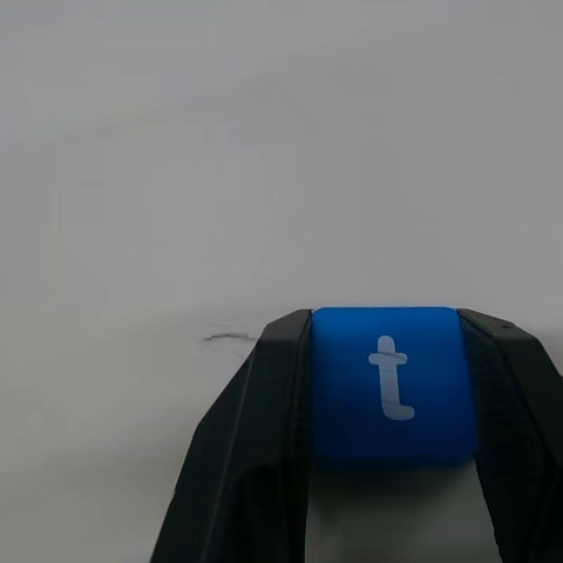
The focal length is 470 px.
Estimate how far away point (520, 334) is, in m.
0.079
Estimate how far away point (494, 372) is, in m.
0.075
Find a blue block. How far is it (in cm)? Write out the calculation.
Pixel: (391, 378)
Edges: (394, 309), (394, 466)
Size in the image = 466 - 309 = 157 px
Actual size: about 3.0 cm
Distance from the camera = focal length * actual size / size in the image = 470 * 3.0 / 157 = 9.0 cm
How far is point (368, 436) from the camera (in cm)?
8.3
